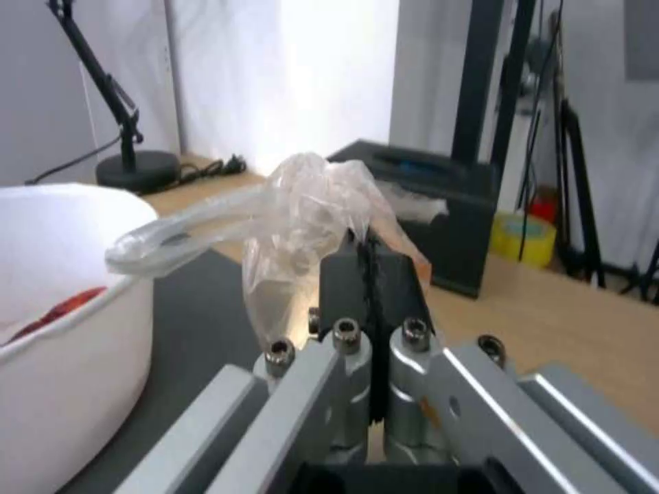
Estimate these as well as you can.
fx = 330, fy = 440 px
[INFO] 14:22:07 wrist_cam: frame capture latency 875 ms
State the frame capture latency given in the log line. 875 ms
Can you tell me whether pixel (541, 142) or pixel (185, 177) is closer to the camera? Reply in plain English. In this photo, of pixel (541, 142) and pixel (185, 177), the one closer to the camera is pixel (185, 177).
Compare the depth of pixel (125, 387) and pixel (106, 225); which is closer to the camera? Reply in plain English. Out of pixel (125, 387) and pixel (106, 225), closest to the camera is pixel (125, 387).
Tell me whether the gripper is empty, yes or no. No, it's holding a bag.
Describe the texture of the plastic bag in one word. Crumpled
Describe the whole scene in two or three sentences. A metal gripper with dark fingertips is holding a crumpled, see-through plastic bag above a wooden table. To the left are a white container with something red inside, a dark mat and the base of a black desk lamp. A black box-like object stands behind the bag, with pale walls and some stand legs in the background.
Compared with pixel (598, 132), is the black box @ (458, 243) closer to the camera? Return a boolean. true
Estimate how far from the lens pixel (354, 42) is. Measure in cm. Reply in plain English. Pixel (354, 42) lies at roughly 51.8 cm from the camera.
